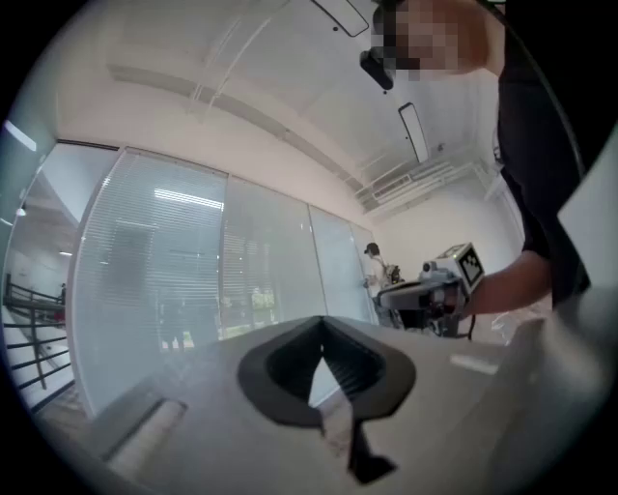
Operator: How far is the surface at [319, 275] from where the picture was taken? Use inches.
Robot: 58.8
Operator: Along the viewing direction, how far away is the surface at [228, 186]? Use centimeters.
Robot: 112.1
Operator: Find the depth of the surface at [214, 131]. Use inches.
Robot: 45.0
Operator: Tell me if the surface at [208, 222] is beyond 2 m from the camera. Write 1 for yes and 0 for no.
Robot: 0
